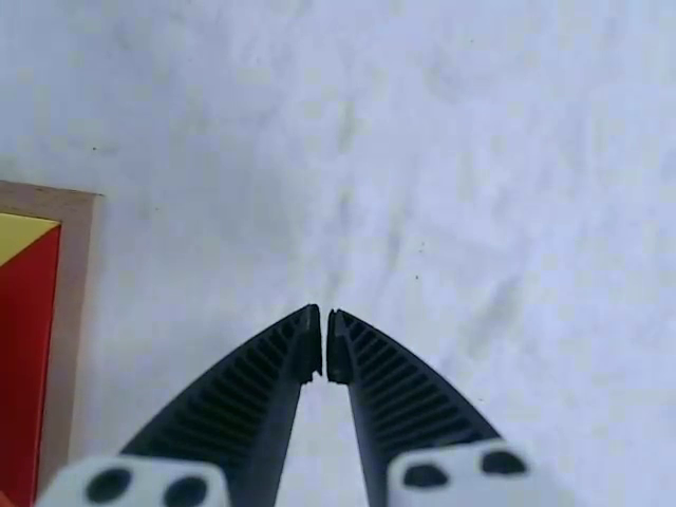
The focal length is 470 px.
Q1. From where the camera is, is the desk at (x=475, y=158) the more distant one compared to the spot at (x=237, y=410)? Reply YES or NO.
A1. YES

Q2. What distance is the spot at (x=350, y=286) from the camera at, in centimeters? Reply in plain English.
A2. The z-distance from the camera to the spot at (x=350, y=286) is 16.8 cm.

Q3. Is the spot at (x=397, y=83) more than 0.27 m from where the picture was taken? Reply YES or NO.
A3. NO

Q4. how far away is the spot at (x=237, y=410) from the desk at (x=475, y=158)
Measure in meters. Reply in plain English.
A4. The spot at (x=237, y=410) lies at a distance from the desk at (x=475, y=158) of about 0.120 m.

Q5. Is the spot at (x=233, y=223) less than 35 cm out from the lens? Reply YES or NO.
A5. YES

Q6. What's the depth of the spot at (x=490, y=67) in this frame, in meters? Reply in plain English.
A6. In this image, the depth of the spot at (x=490, y=67) is roughly 0.168 m.

